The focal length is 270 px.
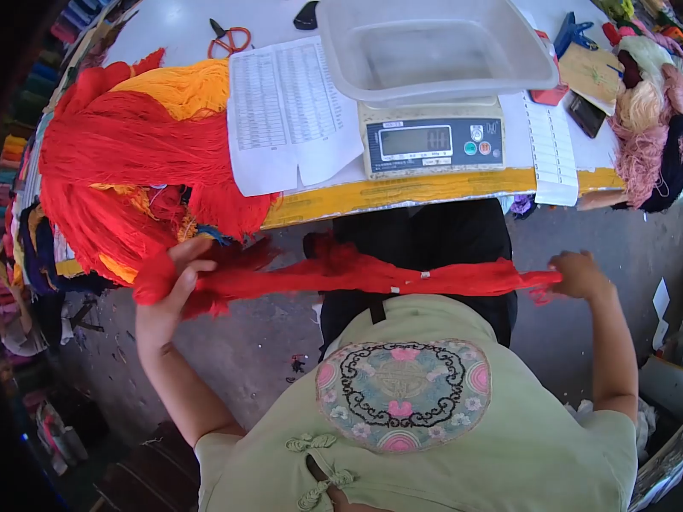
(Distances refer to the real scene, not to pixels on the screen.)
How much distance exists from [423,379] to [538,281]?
390mm

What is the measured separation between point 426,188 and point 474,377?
0.260 m

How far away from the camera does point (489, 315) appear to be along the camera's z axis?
414 mm

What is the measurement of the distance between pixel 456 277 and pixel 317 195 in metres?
0.279

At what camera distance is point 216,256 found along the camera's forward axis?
492 millimetres

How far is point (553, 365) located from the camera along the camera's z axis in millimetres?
869

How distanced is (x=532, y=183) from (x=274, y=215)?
0.401m

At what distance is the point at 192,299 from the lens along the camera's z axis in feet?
1.464

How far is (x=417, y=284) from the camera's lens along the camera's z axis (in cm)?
45.5

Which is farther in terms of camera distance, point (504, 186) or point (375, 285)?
point (375, 285)

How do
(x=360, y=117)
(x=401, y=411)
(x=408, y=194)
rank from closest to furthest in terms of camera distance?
(x=401, y=411)
(x=360, y=117)
(x=408, y=194)

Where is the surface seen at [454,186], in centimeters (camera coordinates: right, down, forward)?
(15.8, -9.9, 34.2)

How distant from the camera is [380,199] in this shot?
35.8 centimetres

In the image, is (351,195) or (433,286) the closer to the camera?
(351,195)

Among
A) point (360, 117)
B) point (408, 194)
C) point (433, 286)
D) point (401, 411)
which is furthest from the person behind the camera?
point (433, 286)

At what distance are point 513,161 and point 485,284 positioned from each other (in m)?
0.228

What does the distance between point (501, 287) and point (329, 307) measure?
0.331 meters

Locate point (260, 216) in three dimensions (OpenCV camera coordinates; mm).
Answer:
(-122, -57, 379)

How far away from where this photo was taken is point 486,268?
0.436 meters

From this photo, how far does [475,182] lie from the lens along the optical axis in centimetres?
33.8

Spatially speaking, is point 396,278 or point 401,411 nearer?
point 401,411

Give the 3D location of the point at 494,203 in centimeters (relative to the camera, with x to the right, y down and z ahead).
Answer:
(31.8, -11.1, 48.0)

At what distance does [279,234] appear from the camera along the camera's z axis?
1024mm
